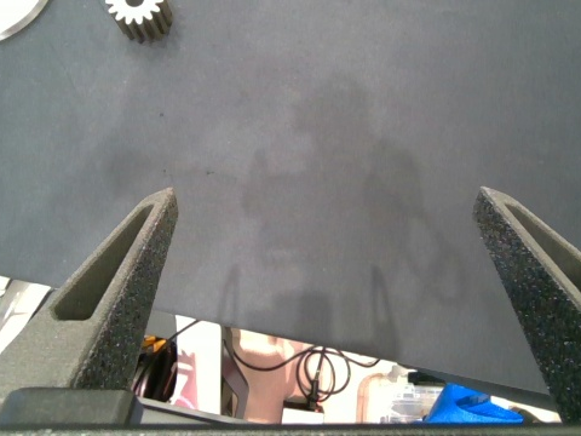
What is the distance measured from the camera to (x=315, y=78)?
30.5cm

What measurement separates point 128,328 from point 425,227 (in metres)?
0.241

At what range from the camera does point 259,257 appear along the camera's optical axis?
28.4 cm

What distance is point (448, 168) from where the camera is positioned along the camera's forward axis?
0.295 m

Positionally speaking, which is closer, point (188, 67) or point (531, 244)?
point (531, 244)

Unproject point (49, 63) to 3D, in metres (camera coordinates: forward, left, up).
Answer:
(0.306, 0.189, 0.121)

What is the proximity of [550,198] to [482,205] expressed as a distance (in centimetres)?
21.9

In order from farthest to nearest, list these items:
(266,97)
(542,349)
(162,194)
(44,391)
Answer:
(266,97) > (162,194) > (542,349) > (44,391)

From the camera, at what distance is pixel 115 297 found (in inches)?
3.28

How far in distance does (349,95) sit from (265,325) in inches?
7.23

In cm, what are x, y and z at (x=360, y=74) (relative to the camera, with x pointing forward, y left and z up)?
(30.6, -5.4, 11.2)

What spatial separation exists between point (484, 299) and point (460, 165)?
3.94 inches

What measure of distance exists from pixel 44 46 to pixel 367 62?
25.5 cm

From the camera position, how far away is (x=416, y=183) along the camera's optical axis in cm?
29.3

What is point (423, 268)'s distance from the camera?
0.930 feet

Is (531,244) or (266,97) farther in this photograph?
(266,97)

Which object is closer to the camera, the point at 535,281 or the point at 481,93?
the point at 535,281

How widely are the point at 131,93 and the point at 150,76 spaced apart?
20 mm

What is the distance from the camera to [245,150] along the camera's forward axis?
296mm

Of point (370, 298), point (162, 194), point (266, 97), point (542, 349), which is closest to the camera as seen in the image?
point (542, 349)

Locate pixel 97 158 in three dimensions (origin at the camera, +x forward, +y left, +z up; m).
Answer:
(0.294, 0.145, 0.045)

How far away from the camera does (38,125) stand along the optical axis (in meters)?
0.298

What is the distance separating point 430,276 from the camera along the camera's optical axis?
283 mm
